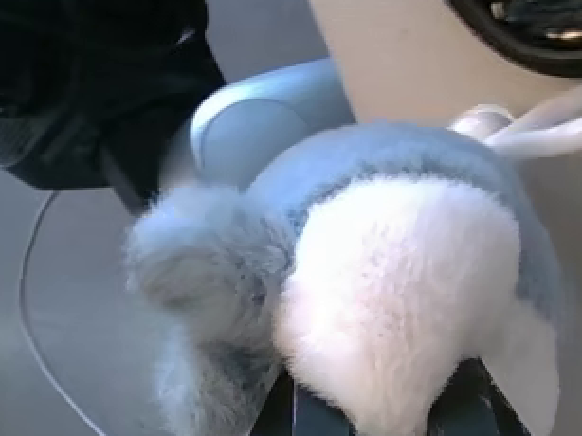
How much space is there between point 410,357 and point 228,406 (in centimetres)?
2.9

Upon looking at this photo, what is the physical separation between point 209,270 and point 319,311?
0.016 meters

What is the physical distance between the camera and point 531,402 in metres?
0.107

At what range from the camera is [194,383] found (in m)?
0.107

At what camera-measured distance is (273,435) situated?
93 millimetres

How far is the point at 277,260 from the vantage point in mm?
102

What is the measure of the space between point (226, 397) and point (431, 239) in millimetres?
37

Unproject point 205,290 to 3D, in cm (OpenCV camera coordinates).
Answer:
(-1.1, 1.0, 10.0)

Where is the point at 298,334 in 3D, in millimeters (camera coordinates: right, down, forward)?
(1, 15, 97)

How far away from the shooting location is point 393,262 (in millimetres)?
96

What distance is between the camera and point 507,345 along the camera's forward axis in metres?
0.105

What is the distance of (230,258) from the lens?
0.326 feet

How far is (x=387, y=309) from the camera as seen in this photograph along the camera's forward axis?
9.4cm

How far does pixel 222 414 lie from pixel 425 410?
30 millimetres

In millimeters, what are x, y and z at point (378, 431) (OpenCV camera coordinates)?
(11, 27, 92)

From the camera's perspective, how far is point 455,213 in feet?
0.328
